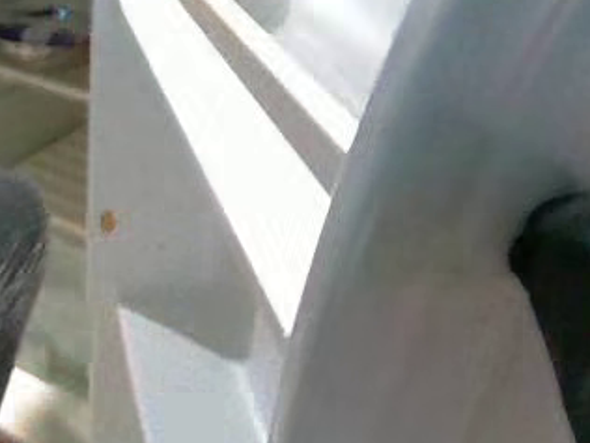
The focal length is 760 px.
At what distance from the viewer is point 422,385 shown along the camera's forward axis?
111mm

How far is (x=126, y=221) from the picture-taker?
458 millimetres

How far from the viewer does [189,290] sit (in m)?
0.466

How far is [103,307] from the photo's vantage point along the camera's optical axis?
0.491 m

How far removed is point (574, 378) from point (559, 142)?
0.092ft

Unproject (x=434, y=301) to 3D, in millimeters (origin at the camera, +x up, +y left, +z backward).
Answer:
(-10, -18, -102)

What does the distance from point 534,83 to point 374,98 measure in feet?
0.059

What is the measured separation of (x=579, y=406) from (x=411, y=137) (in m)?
0.038

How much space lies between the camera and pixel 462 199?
9.4 centimetres

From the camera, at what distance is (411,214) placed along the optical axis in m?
0.093

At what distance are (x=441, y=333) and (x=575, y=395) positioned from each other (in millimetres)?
19

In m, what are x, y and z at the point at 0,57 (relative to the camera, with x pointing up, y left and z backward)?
(0.173, 0.311, -0.753)

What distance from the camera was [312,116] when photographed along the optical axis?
0.138 metres

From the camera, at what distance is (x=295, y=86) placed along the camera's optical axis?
0.483 ft

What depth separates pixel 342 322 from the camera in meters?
0.100

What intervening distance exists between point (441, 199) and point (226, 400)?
35.5cm

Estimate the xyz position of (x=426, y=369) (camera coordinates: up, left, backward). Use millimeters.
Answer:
(-20, -18, -109)
